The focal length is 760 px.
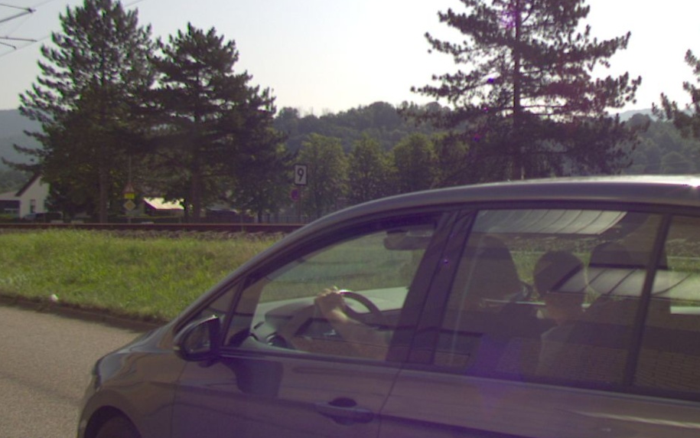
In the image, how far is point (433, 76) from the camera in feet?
93.2

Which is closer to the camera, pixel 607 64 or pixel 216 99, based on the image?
pixel 607 64

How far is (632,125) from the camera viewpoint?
28910 mm

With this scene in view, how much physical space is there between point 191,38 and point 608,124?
89.3ft

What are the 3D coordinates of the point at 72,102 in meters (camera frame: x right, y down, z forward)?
(-18.47, -7.63, 54.31)

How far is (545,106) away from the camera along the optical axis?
29.3 metres

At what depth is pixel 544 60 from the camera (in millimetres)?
26276

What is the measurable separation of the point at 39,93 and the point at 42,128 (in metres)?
4.34

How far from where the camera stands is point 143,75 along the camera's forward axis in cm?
5522

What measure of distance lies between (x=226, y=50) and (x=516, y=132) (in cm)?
2500

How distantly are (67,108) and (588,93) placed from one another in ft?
131

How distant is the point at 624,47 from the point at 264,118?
77.6ft

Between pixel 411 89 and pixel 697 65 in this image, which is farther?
pixel 411 89

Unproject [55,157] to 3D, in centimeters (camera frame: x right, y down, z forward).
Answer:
(-1958, -410, 5465)

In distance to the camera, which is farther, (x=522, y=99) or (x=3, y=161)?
(x=3, y=161)

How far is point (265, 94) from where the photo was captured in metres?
47.2

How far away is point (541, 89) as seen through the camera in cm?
2670

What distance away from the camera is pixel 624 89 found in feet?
89.9

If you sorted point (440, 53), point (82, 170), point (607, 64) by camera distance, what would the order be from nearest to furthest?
point (607, 64) < point (440, 53) < point (82, 170)

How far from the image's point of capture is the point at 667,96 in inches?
871

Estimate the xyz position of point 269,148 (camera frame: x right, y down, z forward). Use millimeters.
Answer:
(-4514, -3994, 45426)

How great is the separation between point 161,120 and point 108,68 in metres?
16.1

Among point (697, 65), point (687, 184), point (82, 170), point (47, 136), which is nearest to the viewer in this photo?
point (687, 184)
